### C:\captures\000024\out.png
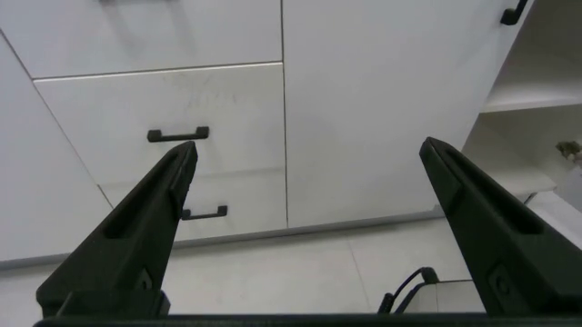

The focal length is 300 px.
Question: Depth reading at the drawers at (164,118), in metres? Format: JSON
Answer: {"answer_m": 0.505}

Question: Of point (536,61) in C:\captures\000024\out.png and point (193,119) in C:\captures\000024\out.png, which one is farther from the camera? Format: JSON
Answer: {"answer": "point (536,61) in C:\\captures\\000024\\out.png"}

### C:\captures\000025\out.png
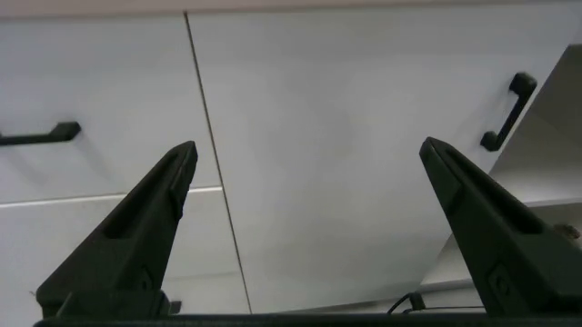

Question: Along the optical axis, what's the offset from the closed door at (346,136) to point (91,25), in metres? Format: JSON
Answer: {"answer_m": -0.109}

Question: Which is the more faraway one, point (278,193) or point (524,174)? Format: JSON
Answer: {"answer": "point (524,174)"}

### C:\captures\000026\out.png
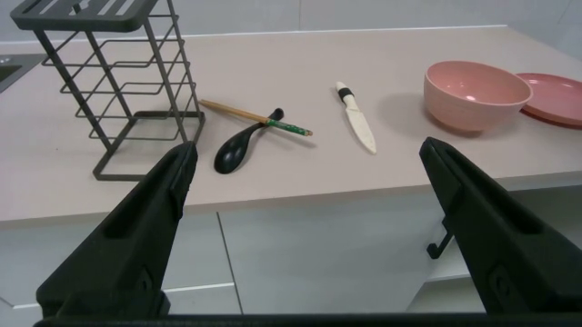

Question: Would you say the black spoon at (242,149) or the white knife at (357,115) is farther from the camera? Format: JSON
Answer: {"answer": "white knife"}

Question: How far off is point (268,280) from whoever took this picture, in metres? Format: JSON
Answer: {"answer_m": 0.528}

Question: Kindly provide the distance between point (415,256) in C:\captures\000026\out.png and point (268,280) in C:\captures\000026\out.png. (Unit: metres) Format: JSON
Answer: {"answer_m": 0.266}

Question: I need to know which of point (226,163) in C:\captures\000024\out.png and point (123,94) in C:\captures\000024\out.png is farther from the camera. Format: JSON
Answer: {"answer": "point (226,163) in C:\\captures\\000024\\out.png"}

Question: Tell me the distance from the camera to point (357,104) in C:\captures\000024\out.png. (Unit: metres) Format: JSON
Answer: {"answer_m": 0.535}

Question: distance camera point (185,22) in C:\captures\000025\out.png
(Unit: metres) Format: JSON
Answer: {"answer_m": 0.253}

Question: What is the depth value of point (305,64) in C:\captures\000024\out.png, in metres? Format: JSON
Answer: {"answer_m": 0.474}

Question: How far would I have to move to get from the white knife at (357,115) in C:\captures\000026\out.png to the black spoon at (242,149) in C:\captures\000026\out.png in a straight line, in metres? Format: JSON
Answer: {"answer_m": 0.202}

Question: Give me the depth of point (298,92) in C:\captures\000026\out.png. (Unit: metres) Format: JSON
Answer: {"answer_m": 0.562}

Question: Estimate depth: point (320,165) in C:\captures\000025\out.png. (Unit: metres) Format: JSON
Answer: {"answer_m": 0.385}

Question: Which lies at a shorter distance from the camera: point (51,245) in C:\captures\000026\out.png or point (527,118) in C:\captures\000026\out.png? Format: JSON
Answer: {"answer": "point (51,245) in C:\\captures\\000026\\out.png"}

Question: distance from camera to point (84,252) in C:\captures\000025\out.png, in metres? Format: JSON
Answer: {"answer_m": 0.075}

